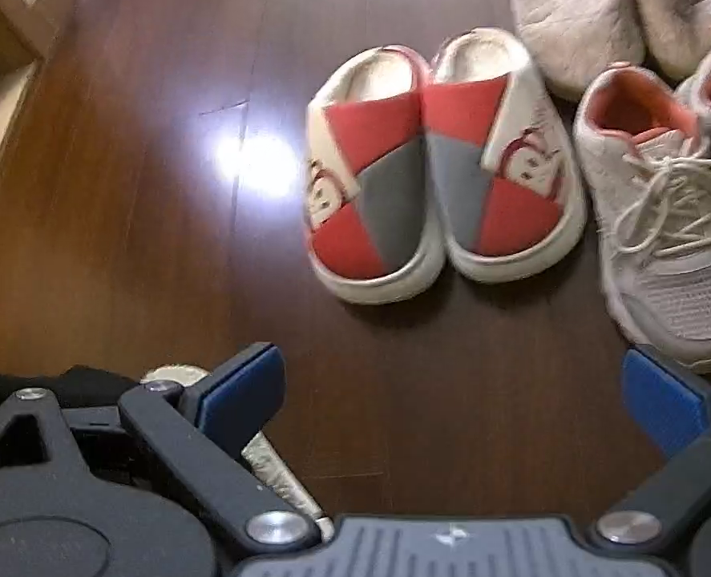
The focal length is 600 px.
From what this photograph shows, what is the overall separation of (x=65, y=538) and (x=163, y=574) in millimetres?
15

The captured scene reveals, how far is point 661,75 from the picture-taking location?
0.506 m

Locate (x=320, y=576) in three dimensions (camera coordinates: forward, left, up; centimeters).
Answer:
(5.8, 0.5, -3.0)

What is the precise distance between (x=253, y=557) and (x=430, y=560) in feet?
0.065

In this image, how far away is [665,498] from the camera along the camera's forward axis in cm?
6.4

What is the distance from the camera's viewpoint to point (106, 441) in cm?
9.5

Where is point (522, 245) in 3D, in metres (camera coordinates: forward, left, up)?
(0.446, -0.127, 0.032)

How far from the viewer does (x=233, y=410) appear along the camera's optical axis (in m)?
0.119

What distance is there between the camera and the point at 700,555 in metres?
0.052

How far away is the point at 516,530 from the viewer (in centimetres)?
6.3

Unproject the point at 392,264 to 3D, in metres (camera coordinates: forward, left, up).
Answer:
(0.475, -0.029, 0.019)

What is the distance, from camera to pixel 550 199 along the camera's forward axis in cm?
44.6

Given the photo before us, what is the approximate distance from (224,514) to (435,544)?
26mm

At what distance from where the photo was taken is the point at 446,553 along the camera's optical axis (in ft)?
0.198

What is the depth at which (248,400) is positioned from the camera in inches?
4.94

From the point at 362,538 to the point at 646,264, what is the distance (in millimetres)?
405

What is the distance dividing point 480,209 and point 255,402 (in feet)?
1.165

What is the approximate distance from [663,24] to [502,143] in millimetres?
228
